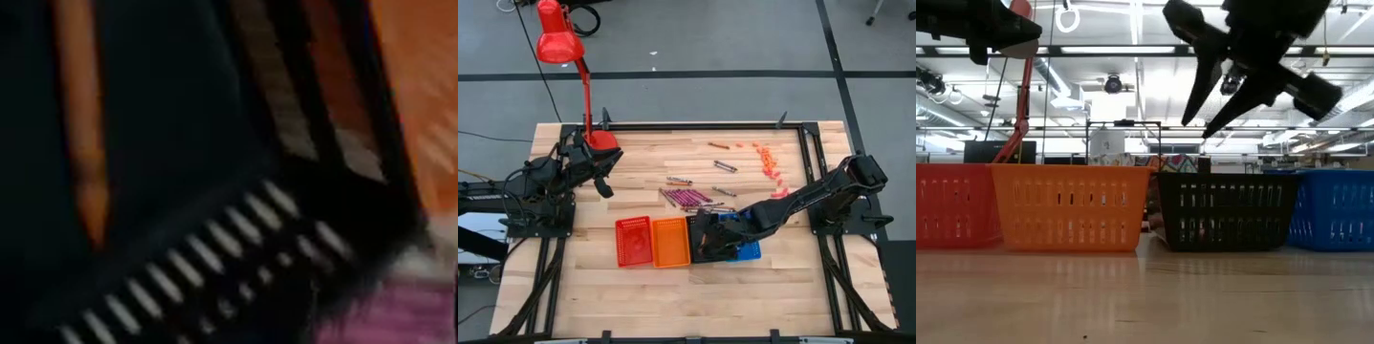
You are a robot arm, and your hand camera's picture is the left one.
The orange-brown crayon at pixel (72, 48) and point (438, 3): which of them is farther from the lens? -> point (438, 3)
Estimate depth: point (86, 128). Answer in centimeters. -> 18.5 centimeters
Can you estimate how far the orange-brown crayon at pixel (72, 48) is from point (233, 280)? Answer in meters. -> 0.070 meters
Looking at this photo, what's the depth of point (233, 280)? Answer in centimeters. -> 18.9 centimeters
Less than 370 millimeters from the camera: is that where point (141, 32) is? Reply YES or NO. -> YES
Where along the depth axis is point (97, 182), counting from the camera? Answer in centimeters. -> 19.2 centimeters
